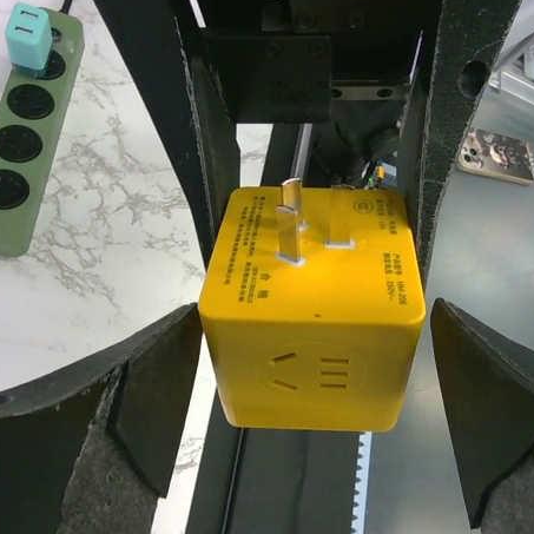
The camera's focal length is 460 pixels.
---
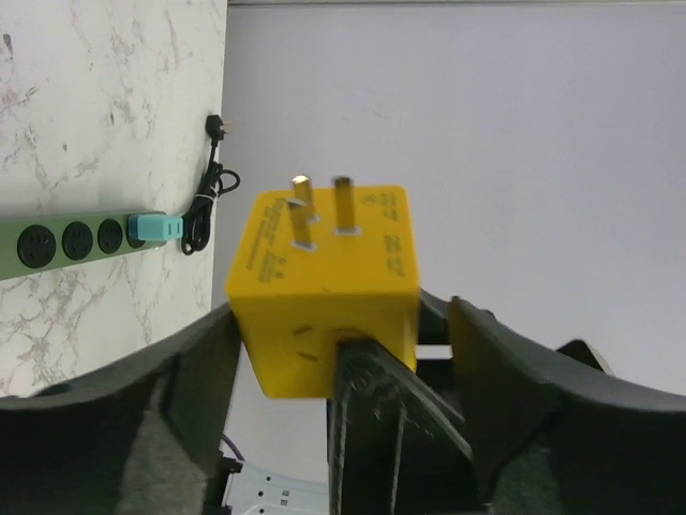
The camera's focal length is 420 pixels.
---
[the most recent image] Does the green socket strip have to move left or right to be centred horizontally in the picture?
right

